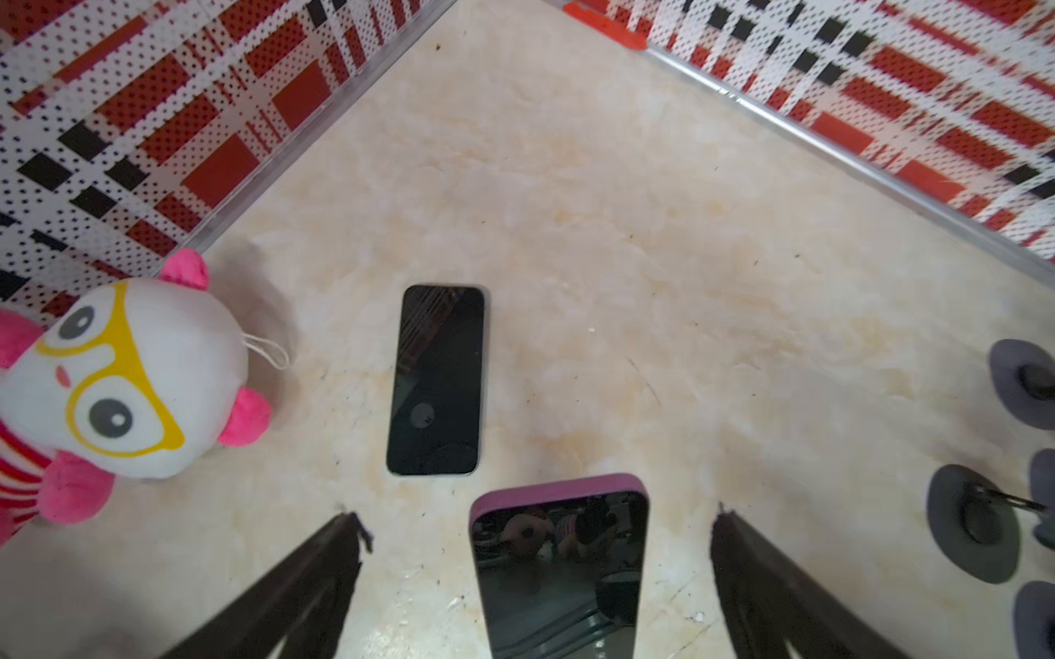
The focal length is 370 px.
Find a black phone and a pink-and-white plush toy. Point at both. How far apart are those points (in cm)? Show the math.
Black phone: at (436, 379), depth ~ 30.5 cm
Pink-and-white plush toy: at (115, 376), depth ~ 21.6 cm
Difference in the image plane ~ 16.4 cm
Depth difference = 30.5 - 21.6 = 8.9 cm
Distance = sqrt(difference in the image plane**2 + depth difference**2) = sqrt(16.4**2 + 8.9**2) = 18.7 cm
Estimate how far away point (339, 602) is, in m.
0.091
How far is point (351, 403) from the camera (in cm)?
30.1
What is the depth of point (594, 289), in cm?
35.1
